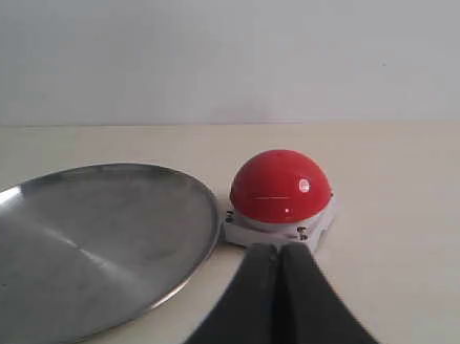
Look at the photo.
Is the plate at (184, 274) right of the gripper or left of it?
left
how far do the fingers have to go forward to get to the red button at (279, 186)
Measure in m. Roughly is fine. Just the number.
0.31
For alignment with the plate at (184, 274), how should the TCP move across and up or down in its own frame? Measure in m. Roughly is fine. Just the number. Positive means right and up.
[-0.07, -0.19]
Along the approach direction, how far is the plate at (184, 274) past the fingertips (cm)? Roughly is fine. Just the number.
27
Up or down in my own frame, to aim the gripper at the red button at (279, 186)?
down
